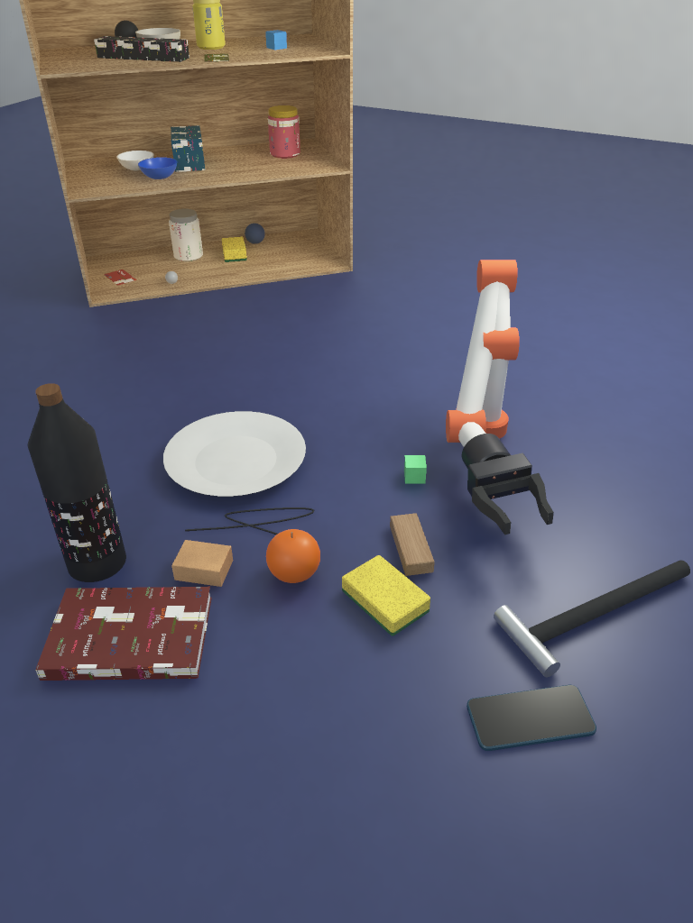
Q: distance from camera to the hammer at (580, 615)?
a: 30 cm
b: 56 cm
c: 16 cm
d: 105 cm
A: d
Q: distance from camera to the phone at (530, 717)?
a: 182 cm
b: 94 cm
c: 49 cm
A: b
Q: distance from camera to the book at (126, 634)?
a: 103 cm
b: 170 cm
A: a
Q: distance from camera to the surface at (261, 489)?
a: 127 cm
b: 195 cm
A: a
